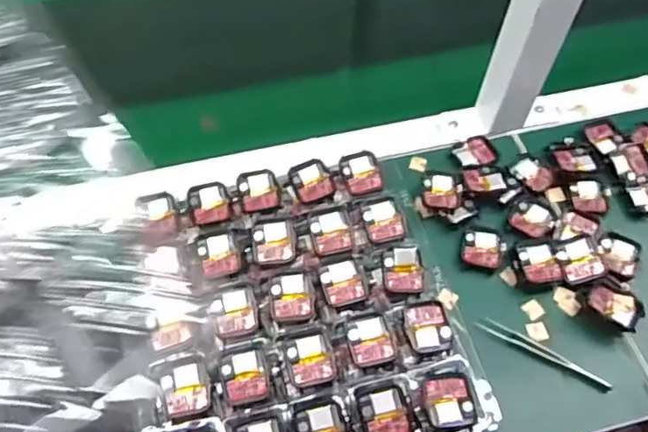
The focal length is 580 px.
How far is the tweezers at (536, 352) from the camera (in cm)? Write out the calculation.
Edges: (479, 321), (612, 387)
Real size across the view ≈ 12.6 cm
Size in the image = sqrt((612 - 479)^2 + (387 - 321)^2) = 148 px
Depth = focal length * real size / size in the image = 580 * 12.6 / 148 = 49.4 cm
